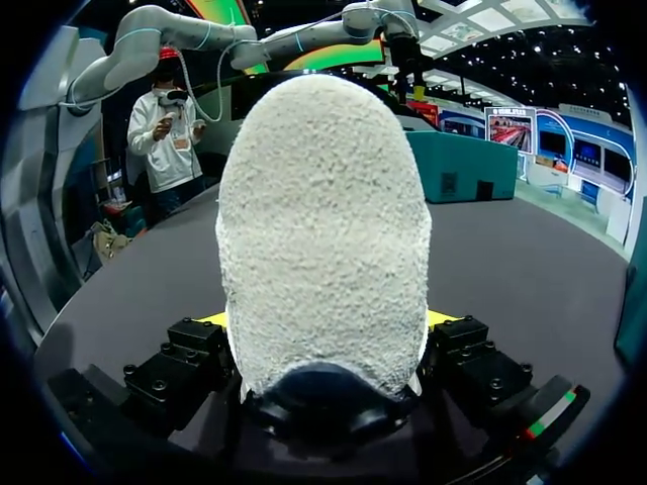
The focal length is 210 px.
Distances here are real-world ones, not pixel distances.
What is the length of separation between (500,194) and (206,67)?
4.309m

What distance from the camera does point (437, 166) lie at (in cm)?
35.2

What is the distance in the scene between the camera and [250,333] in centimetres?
5.7

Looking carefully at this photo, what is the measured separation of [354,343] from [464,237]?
257 mm

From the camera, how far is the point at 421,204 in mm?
59

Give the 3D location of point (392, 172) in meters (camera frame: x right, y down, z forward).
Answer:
(0.018, -0.017, 0.056)

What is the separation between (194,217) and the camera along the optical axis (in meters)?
0.401

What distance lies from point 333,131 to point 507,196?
0.577 m

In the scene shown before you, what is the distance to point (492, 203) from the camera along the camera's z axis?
0.375 metres

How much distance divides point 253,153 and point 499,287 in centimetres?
21.3

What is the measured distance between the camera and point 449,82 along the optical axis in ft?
15.324

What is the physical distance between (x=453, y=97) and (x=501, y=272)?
7.317 m

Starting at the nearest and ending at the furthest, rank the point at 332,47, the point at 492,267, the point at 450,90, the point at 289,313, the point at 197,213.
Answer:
1. the point at 289,313
2. the point at 492,267
3. the point at 197,213
4. the point at 332,47
5. the point at 450,90

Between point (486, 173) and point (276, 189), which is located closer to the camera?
point (276, 189)

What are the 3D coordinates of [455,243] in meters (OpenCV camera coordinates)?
(0.156, 0.013, 0.231)

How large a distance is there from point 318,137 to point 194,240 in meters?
0.312

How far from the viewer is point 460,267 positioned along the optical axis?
0.184m

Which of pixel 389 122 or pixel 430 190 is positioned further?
pixel 430 190

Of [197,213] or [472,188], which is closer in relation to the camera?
[472,188]

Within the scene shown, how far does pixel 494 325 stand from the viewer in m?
0.110

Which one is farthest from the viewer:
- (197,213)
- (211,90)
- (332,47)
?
(332,47)

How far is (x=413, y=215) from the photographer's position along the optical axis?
0.193ft

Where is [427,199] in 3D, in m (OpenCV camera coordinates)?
(0.201, -0.067, 0.400)
